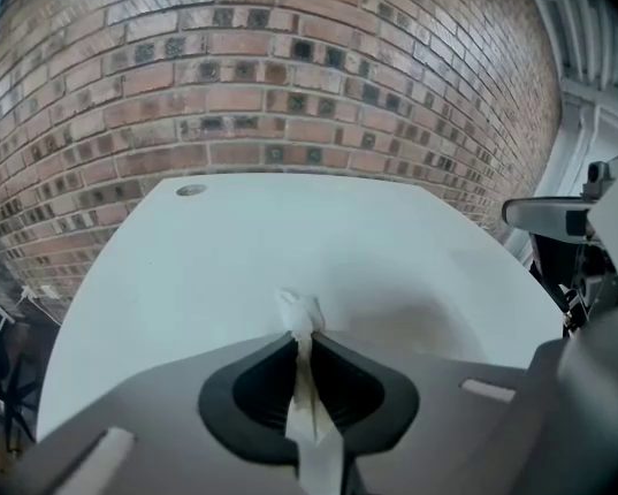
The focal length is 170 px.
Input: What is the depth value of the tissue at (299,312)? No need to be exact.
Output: 5 inches.
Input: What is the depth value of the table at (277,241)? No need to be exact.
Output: 8 inches.
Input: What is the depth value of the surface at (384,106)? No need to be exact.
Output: 14 inches.
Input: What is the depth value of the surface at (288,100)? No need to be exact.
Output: 12 inches.
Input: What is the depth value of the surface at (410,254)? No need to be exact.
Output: 9 inches.
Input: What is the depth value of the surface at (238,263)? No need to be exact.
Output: 7 inches.
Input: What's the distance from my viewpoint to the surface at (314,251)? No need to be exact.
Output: 8 inches.
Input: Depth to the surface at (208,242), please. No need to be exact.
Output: 7 inches.
